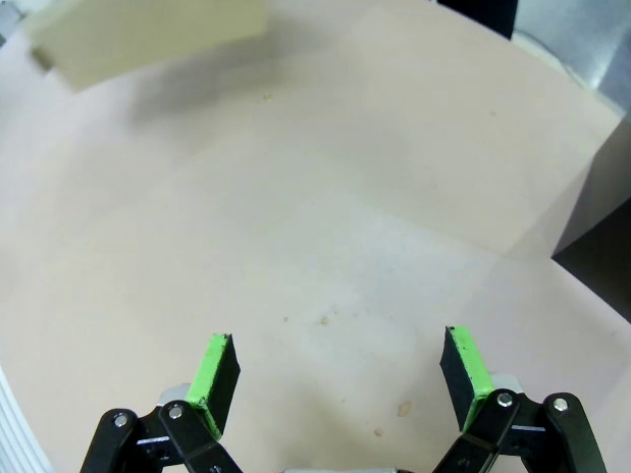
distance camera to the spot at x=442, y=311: 0.228 meters
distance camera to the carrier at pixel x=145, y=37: 0.232 meters
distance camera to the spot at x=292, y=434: 0.221 meters
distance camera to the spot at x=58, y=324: 0.282 meters
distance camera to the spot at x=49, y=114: 0.384 meters
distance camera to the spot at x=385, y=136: 0.275 meters
